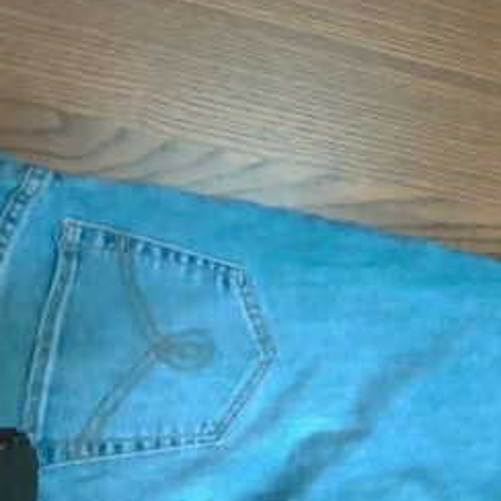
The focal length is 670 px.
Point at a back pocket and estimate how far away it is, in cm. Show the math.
Position in the image: (152, 352)
Opposite edges: (37, 337), (255, 387)
Apparent span = √((255 − 37)² + (387 − 337)²) = 224 px
True span ≈ 14.0 cm
Distance from the camera = focal length × true span ÷ apparent span = 670 × 14.0 ÷ 224 = 41.9 cm
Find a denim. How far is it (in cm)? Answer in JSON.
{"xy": [286, 374], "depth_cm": 44.5}
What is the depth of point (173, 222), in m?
0.424
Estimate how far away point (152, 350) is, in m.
0.420
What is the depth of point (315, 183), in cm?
45.5
